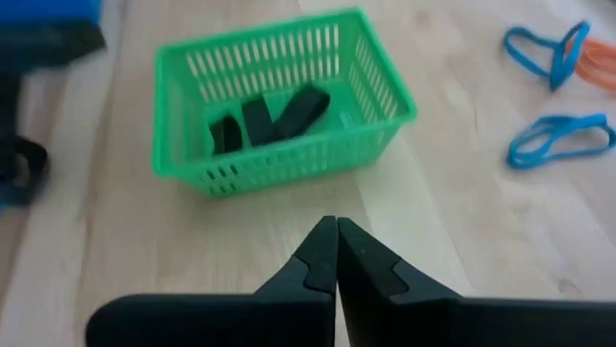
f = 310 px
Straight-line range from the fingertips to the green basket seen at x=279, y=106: 16.8 centimeters.
